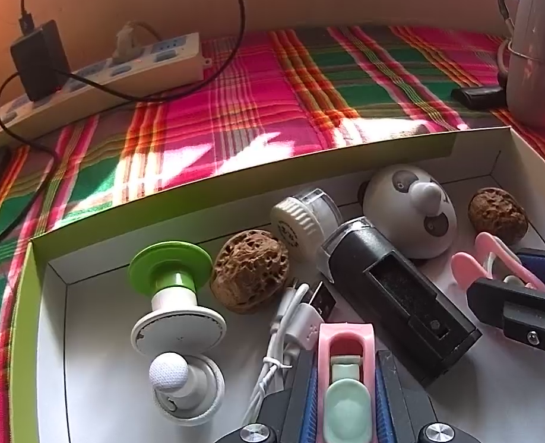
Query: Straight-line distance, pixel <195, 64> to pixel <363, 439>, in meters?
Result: about 0.294 meters
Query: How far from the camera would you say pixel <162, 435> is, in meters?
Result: about 0.112 meters
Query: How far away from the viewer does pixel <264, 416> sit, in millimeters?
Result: about 85 millimeters
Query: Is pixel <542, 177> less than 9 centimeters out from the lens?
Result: no
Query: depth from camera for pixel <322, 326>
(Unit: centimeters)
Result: about 11.3 centimeters
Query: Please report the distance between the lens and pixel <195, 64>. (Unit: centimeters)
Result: about 28.7 centimeters
